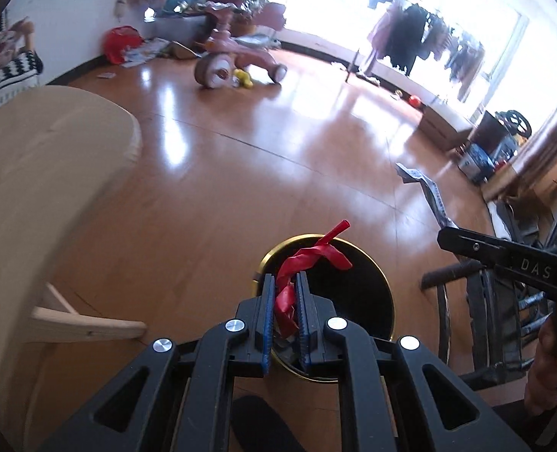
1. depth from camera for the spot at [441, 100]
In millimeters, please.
1958 mm
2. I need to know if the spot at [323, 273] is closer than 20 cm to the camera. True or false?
false
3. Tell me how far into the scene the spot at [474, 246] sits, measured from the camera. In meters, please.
0.126 m
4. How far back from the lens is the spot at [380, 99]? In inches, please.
77.4 in
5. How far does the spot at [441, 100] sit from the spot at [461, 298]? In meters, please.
2.439 m
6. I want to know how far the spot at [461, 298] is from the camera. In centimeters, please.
73.9 cm
